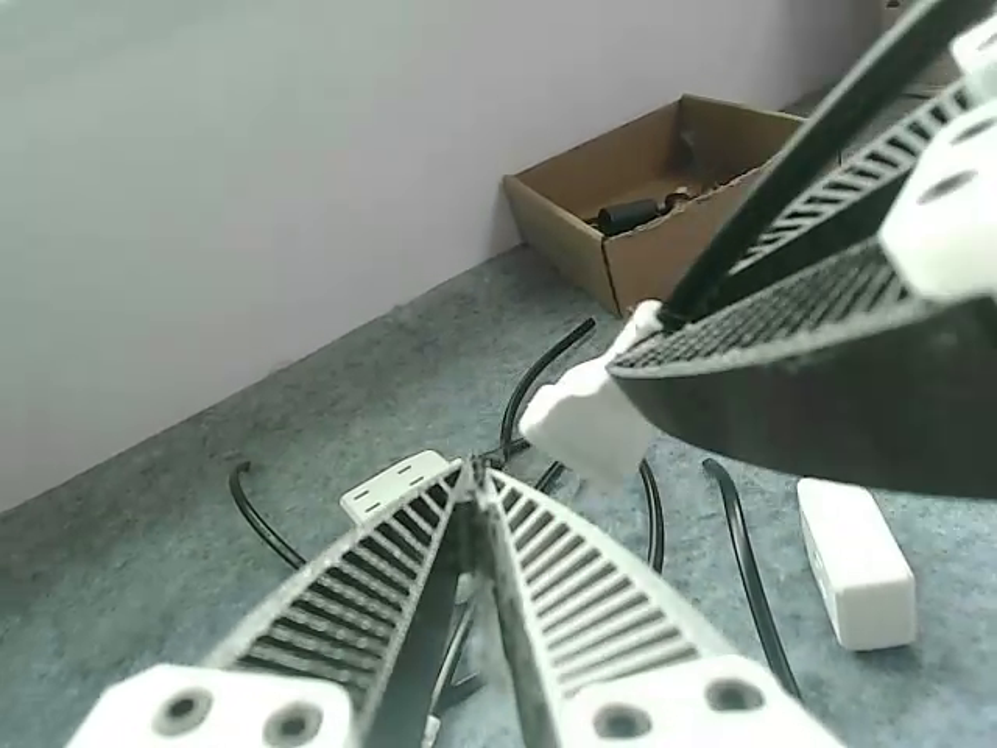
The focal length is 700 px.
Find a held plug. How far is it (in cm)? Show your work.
Position in the image: (588, 415)
Edges: (585, 361), (652, 439)
Size in pixels = √((652 − 585)² + (439 − 361)²) = 103 px
Actual size ≈ 2.0 cm
Depth = focal length × actual size / size in pixels = 700 × 2.0 / 103 = 13.6 cm
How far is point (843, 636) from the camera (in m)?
0.205
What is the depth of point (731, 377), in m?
0.079
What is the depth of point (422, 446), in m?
0.356
